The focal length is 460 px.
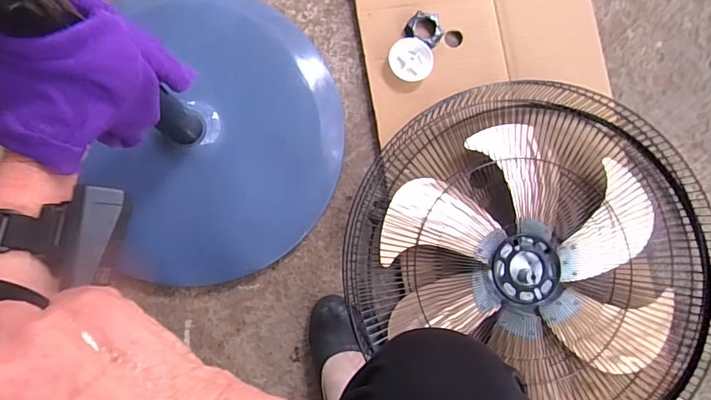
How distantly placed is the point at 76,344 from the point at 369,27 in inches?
24.48

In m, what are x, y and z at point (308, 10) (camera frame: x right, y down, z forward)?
(-0.071, -0.289, 0.703)

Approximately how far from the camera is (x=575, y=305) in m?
0.64

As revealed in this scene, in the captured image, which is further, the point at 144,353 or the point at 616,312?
the point at 616,312

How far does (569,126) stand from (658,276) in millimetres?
267

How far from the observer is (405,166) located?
0.66m

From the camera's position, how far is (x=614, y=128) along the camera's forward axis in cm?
67.0

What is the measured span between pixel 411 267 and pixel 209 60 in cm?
40.5

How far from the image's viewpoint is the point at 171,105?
57.5 cm

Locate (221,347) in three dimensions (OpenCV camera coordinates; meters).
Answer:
(-0.191, 0.210, 0.658)

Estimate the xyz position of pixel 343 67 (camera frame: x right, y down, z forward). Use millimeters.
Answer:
(-18, -200, 699)

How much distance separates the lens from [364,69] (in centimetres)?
69.6

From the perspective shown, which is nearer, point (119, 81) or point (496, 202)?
point (119, 81)

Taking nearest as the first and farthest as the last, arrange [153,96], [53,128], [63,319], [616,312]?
[63,319] → [53,128] → [153,96] → [616,312]

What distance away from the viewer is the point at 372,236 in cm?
65.9

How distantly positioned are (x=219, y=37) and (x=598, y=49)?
0.56m

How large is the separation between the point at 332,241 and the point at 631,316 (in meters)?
0.43

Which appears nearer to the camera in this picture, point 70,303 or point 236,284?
point 70,303

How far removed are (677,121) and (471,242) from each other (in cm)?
38.5

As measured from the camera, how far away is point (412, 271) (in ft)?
2.09

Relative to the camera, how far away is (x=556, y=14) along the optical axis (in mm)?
707

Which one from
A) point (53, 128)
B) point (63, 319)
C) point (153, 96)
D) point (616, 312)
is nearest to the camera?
point (63, 319)

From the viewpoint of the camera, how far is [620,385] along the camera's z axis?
2.093ft
